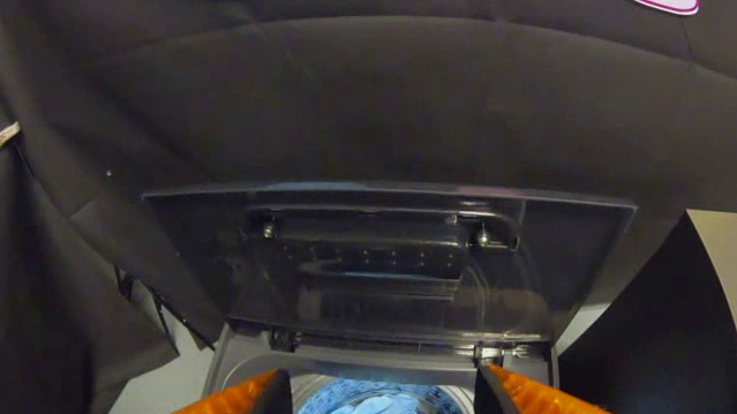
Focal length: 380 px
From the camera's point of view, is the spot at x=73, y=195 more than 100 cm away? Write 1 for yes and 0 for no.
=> 0
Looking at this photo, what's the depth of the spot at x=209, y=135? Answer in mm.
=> 560 mm
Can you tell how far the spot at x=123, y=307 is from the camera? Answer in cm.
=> 91.3 cm
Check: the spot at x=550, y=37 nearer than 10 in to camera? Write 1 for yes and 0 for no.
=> 0
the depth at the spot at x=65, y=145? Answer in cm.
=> 57.4 cm
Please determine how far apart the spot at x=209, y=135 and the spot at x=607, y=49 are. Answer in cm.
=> 61.3 cm
